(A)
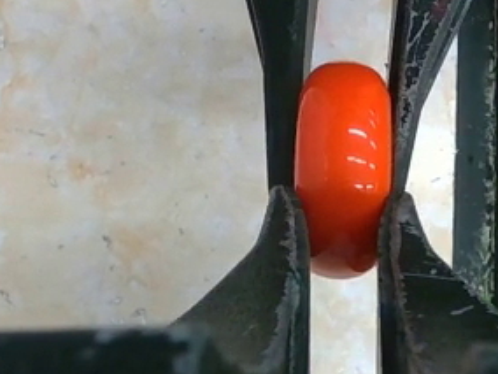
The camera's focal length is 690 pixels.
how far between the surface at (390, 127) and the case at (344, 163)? 1.7 cm
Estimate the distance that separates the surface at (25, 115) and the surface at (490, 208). 26.5 cm
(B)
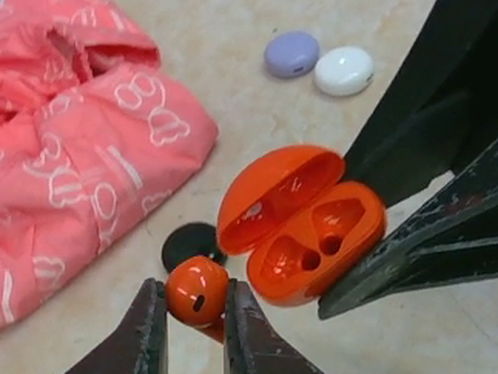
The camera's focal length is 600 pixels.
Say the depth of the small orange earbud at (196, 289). 13.5 cm
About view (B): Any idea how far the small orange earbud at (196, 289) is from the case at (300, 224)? 6.5 cm
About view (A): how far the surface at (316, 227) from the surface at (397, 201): 1.7 cm
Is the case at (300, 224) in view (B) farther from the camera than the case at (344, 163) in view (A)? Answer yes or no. yes
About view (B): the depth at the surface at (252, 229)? 19.2 cm
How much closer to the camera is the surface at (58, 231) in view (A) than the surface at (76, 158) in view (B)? 6.8 cm
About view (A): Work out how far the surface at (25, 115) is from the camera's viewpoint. 38.5 cm
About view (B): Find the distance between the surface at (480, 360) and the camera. 35.1 cm
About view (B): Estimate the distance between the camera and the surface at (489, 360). 35.0 cm
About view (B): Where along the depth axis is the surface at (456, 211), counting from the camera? 18.0 cm
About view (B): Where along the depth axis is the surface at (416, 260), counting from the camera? 20.2 cm
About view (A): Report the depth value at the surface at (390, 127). 14.3 cm
